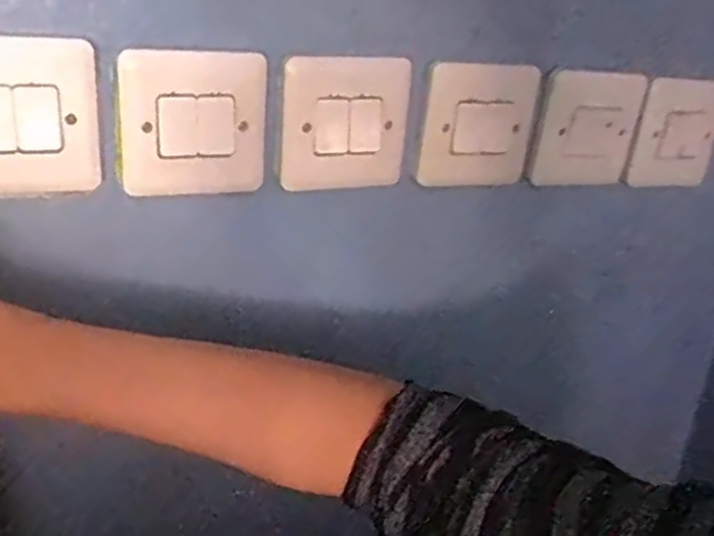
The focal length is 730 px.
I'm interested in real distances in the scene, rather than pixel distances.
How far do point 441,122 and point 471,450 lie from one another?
21.0cm

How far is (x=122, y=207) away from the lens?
0.408 m

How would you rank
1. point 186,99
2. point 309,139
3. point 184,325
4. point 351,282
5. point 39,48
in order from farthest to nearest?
point 351,282 → point 184,325 → point 309,139 → point 186,99 → point 39,48

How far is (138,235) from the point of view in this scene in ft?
1.393

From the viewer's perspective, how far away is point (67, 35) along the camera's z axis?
0.368 meters

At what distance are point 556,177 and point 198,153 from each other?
0.256 metres

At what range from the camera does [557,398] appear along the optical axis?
0.640m

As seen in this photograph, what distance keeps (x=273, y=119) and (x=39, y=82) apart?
0.406ft

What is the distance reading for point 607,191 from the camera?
547 mm

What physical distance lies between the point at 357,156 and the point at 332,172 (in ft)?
0.059

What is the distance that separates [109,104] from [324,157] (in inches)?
4.85

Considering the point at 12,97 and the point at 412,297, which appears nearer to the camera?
the point at 12,97

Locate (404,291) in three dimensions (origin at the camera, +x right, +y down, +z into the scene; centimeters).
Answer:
(3.8, 1.9, 58.5)

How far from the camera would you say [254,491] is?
38.7 centimetres

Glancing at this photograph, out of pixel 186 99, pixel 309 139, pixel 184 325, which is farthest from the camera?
pixel 184 325

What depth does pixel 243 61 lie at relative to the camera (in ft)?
1.290

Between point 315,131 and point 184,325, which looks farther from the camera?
point 184,325

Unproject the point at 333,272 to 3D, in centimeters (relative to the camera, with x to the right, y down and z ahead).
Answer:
(-1.9, 0.4, 57.1)

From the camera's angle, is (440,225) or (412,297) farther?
(412,297)

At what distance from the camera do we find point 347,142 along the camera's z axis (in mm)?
434

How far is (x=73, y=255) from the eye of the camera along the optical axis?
414mm

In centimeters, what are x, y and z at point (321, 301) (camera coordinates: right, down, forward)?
(-2.9, 2.7, 59.4)

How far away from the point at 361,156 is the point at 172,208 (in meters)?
0.116
